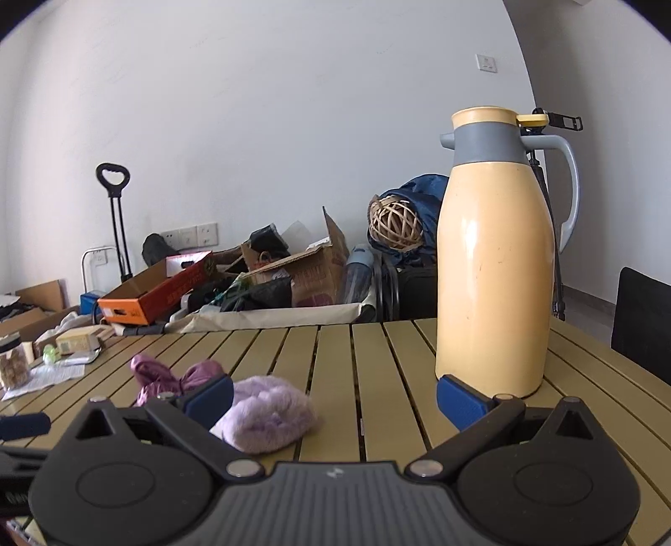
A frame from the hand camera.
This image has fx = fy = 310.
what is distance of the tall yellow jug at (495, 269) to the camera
About 26.8 centimetres from the camera.
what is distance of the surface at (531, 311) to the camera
About 27.0 centimetres from the camera.
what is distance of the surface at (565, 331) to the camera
About 44.4 centimetres from the camera.
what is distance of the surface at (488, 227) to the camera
About 26.4 centimetres from the camera.
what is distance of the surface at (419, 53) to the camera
About 94.4 centimetres from the camera.
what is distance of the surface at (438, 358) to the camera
About 35.8 centimetres from the camera.
